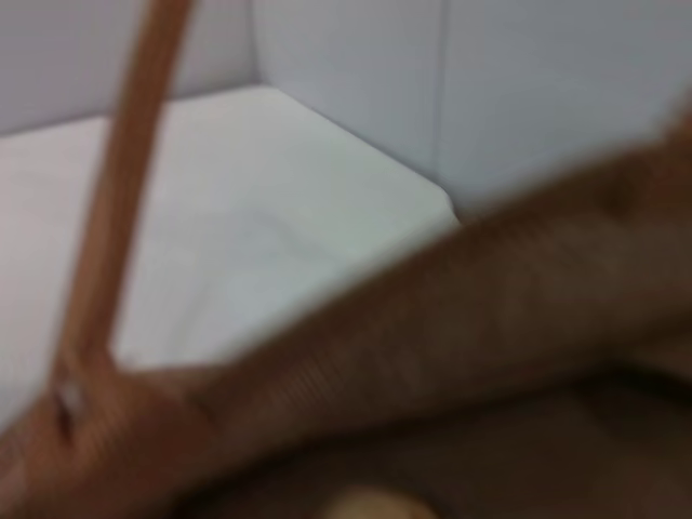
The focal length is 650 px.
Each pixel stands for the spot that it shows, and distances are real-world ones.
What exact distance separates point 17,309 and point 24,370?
7.1cm

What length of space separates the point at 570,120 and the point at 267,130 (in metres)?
0.37

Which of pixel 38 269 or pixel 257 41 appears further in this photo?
pixel 257 41

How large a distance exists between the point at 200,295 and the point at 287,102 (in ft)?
1.31

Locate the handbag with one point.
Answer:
[433, 325]

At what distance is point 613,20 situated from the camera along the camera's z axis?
0.37 m

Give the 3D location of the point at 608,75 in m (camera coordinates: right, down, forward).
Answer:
(0.150, -0.109, 0.389)

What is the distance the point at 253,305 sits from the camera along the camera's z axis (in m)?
0.43

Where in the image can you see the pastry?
[373,506]

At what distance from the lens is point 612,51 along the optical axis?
381 mm

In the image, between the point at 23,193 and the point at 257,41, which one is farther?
the point at 257,41

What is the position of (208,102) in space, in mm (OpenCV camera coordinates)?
(-175, -192, 794)

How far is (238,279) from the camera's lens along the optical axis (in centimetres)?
46.0

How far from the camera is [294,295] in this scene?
0.44 metres

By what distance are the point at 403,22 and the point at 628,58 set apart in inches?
9.05

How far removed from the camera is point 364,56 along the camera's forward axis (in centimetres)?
62.4

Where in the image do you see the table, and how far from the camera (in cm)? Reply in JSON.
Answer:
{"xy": [250, 216], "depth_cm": 53.9}

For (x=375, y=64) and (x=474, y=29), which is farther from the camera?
(x=375, y=64)

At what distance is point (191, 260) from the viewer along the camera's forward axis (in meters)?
0.48

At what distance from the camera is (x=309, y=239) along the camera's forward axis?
504 mm
